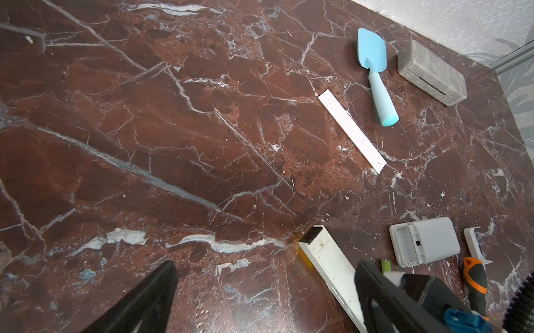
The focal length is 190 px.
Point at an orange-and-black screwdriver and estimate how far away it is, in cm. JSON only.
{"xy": [474, 281], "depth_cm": 28.2}
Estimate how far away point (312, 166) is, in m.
0.264
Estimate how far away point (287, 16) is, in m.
0.332
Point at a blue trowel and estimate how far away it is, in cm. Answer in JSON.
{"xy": [374, 75], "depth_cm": 34.3}
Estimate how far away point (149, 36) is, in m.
0.236
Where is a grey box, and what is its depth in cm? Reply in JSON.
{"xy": [430, 72], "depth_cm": 37.7}
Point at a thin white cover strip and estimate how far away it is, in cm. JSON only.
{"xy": [351, 131], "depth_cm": 30.4}
